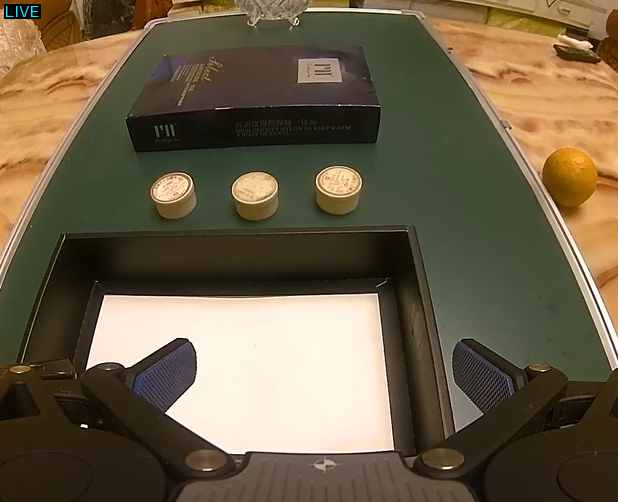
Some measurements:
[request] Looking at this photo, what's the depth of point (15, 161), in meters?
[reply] Depth: 0.450 m.
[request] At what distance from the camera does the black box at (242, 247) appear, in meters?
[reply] 0.283 m or so.
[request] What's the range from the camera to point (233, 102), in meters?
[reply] Roughly 0.395 m.
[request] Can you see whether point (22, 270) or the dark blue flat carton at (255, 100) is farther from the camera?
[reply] The dark blue flat carton at (255, 100) is farther.
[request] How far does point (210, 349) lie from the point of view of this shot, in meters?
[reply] About 0.278 m from the camera.
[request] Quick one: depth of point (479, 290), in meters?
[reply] Approximately 0.309 m.
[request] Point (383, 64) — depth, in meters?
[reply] About 0.553 m from the camera.
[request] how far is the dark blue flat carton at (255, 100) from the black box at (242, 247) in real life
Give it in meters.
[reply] Best guess: 0.189 m.
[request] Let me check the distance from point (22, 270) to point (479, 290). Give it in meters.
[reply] Around 0.416 m, point to point.
